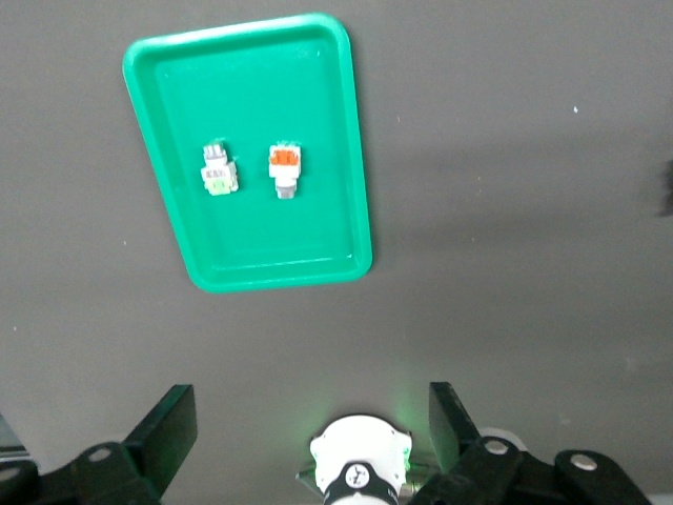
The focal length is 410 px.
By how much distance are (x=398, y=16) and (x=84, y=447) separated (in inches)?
36.71

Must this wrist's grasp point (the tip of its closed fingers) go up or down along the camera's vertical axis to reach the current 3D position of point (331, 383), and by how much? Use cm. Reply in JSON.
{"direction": "down", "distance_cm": 15.5}

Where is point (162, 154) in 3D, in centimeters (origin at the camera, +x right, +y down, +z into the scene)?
(-22.4, -13.0, 51.2)

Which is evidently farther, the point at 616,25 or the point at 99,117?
the point at 99,117

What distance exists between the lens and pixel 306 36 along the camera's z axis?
1.509 ft

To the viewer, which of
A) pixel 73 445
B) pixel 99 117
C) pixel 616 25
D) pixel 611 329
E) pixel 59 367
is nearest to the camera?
pixel 616 25

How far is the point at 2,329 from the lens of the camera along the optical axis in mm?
678

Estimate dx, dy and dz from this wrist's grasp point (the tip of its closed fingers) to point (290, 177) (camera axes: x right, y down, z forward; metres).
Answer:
(-0.051, -0.162, 0.349)

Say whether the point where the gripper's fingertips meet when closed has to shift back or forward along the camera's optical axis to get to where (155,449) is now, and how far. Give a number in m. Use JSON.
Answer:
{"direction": "back", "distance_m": 0.045}

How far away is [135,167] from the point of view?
1.788ft

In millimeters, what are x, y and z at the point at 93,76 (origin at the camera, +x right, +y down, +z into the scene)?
(-303, -222, 495)

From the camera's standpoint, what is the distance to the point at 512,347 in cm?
65.2

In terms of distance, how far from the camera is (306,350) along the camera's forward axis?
672 millimetres

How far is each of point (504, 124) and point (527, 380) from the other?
427 mm

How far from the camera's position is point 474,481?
9.0cm

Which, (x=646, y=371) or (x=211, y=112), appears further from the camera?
(x=646, y=371)

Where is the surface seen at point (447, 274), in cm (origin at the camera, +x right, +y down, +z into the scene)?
(15.8, 2.5, 59.7)

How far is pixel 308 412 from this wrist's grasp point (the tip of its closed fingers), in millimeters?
613

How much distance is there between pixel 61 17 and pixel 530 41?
0.541 meters

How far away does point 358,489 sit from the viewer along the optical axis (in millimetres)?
613

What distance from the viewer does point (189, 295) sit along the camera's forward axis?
633 mm

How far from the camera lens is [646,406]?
0.696 meters

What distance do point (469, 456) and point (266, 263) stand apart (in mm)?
520

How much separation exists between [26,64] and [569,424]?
98.2 cm

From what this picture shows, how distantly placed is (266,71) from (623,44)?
410 mm

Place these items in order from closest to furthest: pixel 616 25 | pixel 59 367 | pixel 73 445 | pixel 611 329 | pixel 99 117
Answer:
pixel 616 25, pixel 99 117, pixel 611 329, pixel 59 367, pixel 73 445
